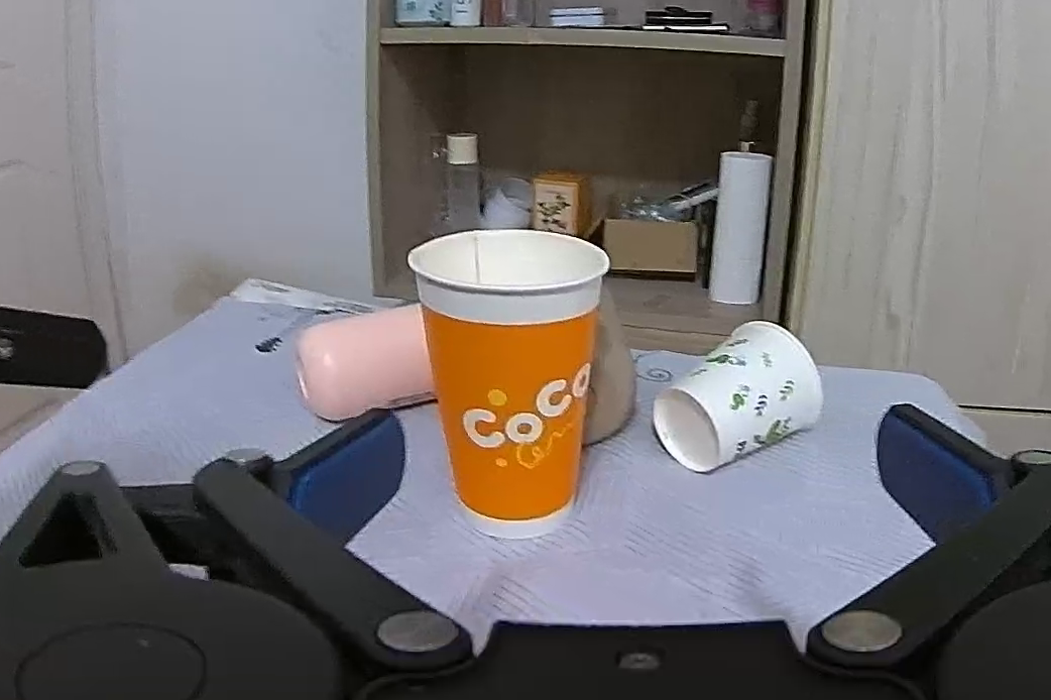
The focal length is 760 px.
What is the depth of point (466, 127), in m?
1.10
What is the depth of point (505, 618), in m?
0.29
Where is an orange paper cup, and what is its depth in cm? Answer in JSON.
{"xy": [508, 300], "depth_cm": 29.6}
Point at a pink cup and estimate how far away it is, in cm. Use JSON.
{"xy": [357, 363], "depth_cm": 41.9}
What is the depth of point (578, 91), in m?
1.07
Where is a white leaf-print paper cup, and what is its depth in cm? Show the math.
Position in the image: (749, 394)
Edges: (655, 430), (812, 360)
Size in the image = √((812 − 655)² + (430 − 360)²) = 172 px
Real size ≈ 9.9 cm
Depth = focal length × real size / size in the image = 760 × 9.9 / 172 = 43.7 cm
